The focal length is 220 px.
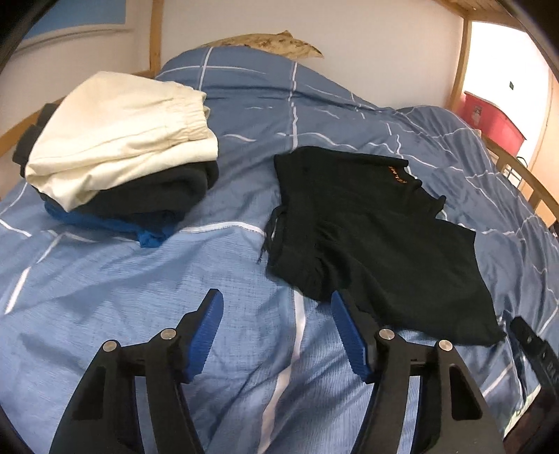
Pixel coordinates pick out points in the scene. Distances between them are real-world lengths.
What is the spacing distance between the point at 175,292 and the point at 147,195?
0.308 feet

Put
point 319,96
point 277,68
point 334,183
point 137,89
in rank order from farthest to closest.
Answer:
point 319,96 > point 277,68 > point 334,183 > point 137,89

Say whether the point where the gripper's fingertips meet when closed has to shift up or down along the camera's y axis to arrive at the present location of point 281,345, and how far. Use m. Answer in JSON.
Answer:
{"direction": "down", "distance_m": 0.050}

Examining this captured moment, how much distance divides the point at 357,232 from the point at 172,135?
217 mm

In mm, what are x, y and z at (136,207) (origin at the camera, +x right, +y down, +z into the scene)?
(-137, -29, 177)

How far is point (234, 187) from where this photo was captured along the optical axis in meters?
0.30

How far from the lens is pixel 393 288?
184 mm

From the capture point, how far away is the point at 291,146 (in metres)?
0.38

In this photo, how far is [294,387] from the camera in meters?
0.12

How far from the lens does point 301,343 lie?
155mm

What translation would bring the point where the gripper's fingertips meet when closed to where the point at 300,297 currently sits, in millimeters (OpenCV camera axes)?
(22, 19, 57)

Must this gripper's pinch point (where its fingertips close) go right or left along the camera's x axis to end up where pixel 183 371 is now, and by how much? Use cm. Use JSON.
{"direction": "left", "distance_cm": 3.0}

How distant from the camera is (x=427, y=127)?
75.2cm

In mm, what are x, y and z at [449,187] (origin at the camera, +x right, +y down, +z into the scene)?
(453, -133, 419)

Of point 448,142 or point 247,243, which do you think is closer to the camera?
point 247,243

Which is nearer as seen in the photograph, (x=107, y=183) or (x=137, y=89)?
(x=107, y=183)

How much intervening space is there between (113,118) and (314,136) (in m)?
0.38

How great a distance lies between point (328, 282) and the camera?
18.4cm

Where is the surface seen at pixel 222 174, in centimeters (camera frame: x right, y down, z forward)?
(-8.5, -9.9, 31.9)

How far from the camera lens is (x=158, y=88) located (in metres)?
0.19

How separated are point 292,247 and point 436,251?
0.670ft

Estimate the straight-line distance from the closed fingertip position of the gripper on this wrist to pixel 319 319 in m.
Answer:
0.07

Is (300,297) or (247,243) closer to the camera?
(300,297)

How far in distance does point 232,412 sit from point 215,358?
0.04 m

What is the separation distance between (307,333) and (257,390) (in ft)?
0.20

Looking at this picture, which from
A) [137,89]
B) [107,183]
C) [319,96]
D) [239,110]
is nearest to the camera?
[107,183]

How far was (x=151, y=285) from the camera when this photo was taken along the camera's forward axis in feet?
0.53
